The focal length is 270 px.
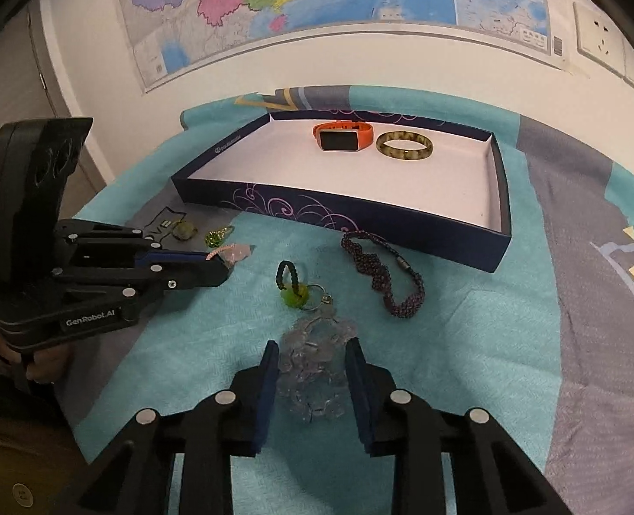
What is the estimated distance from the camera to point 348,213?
0.168 m

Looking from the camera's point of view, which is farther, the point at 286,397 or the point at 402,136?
the point at 402,136

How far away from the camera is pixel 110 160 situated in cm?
97.2

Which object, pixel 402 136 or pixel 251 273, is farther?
pixel 402 136

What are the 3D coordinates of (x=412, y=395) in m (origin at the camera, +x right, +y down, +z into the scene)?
(0.030, 0.042, 0.071)

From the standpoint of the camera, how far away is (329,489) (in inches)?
3.13

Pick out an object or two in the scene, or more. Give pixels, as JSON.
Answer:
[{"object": "clear crystal bracelet", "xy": [315, 364]}]

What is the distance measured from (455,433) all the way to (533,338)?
0.093m

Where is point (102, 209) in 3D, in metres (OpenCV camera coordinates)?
(-0.343, -0.087, 0.320)

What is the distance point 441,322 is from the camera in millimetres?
127

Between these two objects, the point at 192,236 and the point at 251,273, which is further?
the point at 192,236

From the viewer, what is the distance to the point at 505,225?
0.133 metres

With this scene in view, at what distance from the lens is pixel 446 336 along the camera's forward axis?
4.75 inches

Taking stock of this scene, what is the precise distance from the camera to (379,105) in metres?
0.343

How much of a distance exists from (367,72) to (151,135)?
72.1cm

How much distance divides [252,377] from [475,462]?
7.8 cm

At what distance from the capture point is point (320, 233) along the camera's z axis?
0.187 meters

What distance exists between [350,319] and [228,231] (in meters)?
0.124
